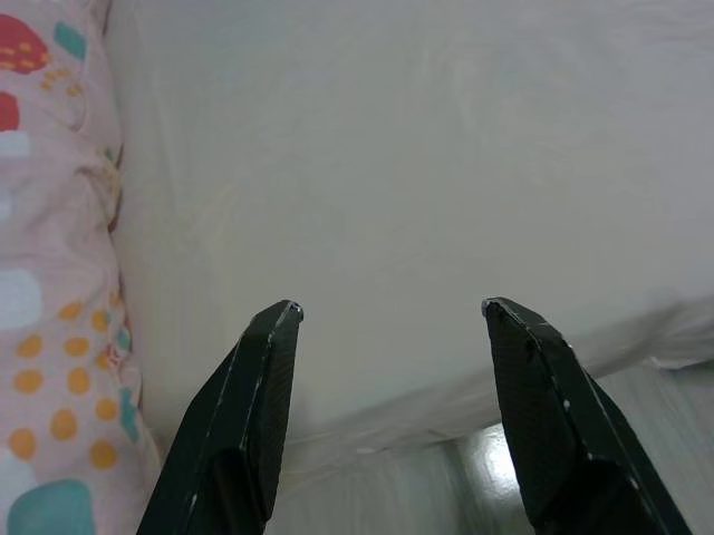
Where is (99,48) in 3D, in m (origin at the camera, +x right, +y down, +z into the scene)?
(-0.267, -0.221, 0.463)

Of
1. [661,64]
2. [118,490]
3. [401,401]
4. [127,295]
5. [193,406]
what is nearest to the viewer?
[193,406]

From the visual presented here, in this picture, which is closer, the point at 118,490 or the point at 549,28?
the point at 118,490

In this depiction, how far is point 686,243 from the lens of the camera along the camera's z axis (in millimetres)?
328

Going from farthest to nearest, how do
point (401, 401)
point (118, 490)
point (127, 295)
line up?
point (127, 295)
point (401, 401)
point (118, 490)

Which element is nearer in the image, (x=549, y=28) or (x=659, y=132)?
(x=659, y=132)

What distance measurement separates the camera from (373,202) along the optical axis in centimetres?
36.8

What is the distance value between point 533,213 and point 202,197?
0.277 m

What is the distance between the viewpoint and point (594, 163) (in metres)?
0.363

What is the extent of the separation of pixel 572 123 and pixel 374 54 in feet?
0.660

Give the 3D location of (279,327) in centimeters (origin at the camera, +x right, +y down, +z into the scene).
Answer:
(-1.6, 1.3, 9.4)

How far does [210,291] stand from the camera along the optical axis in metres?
0.351

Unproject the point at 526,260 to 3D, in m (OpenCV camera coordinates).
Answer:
(0.123, -0.002, 0.332)

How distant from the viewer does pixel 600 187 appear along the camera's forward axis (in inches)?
13.89

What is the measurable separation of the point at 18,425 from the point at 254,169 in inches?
9.87

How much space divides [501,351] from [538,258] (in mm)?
250

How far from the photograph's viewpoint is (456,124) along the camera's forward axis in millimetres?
395

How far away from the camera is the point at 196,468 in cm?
6.5

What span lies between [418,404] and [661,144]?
29.0cm

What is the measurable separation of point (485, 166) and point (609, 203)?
0.099m

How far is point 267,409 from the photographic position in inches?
3.11

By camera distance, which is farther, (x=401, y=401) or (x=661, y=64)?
(x=661, y=64)

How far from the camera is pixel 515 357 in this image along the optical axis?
0.093 m
